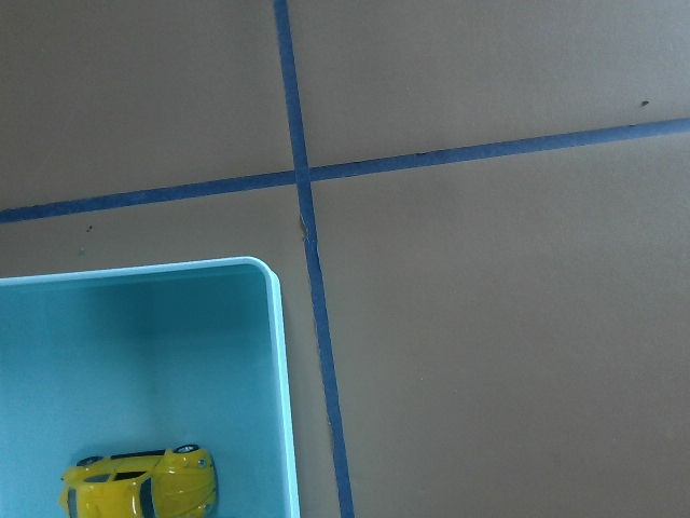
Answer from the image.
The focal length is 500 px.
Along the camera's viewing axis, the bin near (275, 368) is 370 mm out.
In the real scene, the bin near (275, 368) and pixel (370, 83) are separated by 223 mm, point to point.
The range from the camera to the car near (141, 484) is 335 mm.
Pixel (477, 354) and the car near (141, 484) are 252 mm apart.
